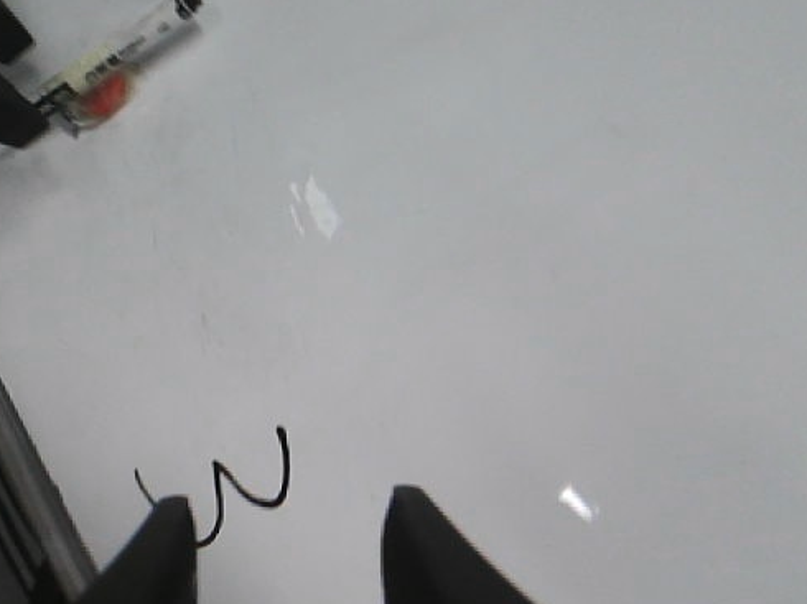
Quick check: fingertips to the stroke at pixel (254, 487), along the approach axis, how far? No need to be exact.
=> About 21 centimetres along the axis.
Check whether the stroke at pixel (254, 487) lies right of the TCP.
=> Nope.
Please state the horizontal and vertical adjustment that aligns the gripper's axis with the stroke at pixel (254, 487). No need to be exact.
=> It's 2 centimetres left and 12 centimetres down in the gripper's frame.
